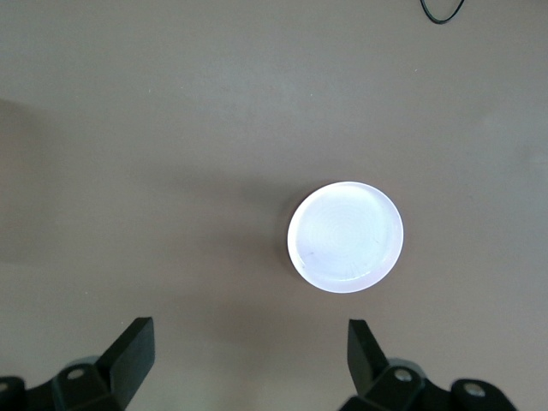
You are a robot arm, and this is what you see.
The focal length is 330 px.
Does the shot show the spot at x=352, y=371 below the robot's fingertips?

yes

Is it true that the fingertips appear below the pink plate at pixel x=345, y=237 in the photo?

yes

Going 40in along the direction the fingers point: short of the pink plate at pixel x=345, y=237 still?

no

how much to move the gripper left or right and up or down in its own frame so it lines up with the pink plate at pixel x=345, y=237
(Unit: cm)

right 12.7cm and down 3.3cm

